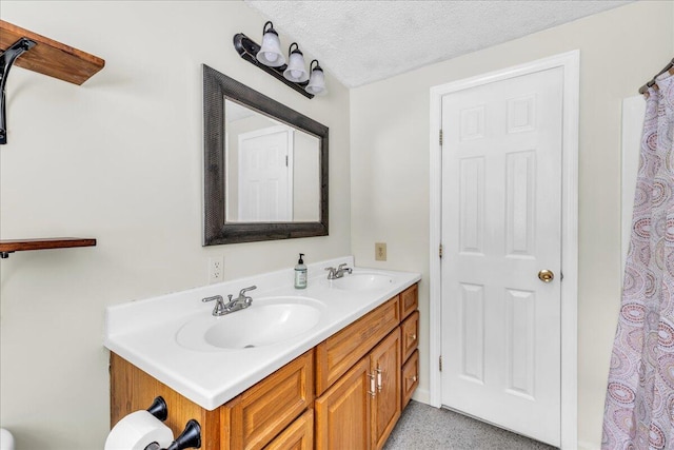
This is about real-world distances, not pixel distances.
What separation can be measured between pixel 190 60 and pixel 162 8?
0.18 m

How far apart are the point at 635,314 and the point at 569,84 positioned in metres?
1.15

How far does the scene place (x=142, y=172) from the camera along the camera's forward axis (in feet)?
3.40

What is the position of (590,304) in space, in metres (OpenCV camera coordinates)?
(1.31, 0.41, 1.50)

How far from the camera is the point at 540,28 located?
1.59 m

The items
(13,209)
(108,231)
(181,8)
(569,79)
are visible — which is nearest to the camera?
(13,209)

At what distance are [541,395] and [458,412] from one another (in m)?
0.50

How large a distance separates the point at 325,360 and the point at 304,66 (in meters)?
1.50

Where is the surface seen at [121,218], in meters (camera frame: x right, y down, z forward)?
(-0.73, -0.02, 0.99)

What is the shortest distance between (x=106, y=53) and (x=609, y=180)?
219 centimetres

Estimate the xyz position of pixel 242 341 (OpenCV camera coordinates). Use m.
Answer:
(-0.37, 0.46, 1.15)

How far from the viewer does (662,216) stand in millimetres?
1066

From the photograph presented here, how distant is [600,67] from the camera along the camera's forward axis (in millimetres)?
1462

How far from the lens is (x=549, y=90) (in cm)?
158

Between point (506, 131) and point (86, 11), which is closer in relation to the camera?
point (86, 11)

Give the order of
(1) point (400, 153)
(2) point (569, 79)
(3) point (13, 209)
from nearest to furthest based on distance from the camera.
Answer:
(3) point (13, 209)
(2) point (569, 79)
(1) point (400, 153)

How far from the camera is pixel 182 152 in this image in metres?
1.15

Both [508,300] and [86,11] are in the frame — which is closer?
[86,11]

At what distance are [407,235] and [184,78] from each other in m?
1.54

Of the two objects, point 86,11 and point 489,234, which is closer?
point 86,11

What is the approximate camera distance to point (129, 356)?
0.84 meters

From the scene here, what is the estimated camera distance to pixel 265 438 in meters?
0.79

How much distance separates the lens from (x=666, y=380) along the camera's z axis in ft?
3.14
